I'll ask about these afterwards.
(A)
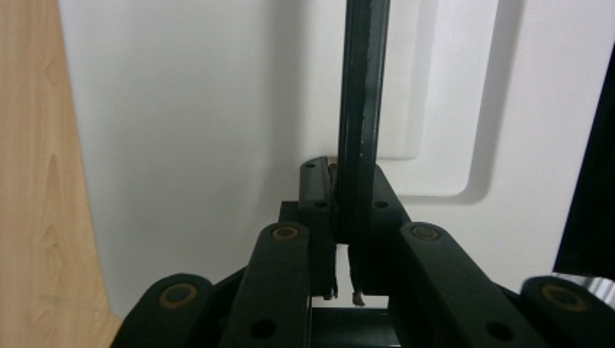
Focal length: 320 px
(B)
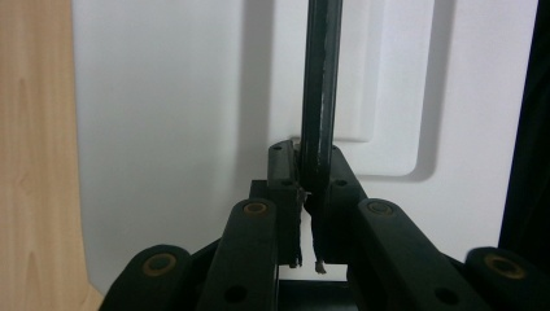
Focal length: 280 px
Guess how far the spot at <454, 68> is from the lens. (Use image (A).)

16.6 cm

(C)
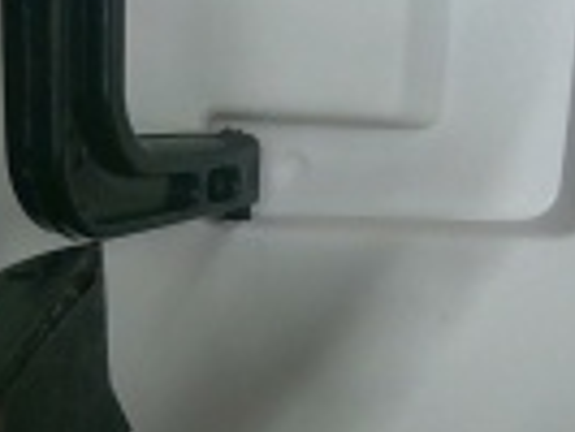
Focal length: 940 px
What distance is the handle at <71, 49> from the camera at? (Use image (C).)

8.0 cm

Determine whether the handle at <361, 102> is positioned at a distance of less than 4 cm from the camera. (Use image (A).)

no

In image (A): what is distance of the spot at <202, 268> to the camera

19.3 cm

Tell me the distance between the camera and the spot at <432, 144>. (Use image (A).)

17.6 cm

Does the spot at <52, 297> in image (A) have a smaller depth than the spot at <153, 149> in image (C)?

no

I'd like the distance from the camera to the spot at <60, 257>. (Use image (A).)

31.8 cm

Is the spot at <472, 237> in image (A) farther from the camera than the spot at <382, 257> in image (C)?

yes

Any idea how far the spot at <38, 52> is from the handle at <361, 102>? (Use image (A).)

32.6 cm

